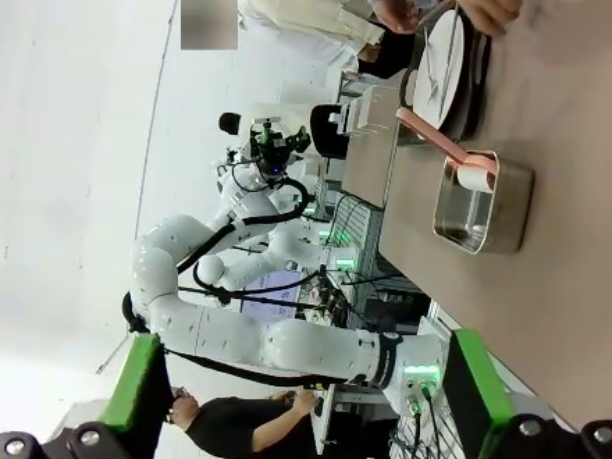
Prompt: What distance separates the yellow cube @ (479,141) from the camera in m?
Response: yellow cube not found

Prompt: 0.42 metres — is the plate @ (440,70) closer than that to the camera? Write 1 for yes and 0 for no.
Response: 0

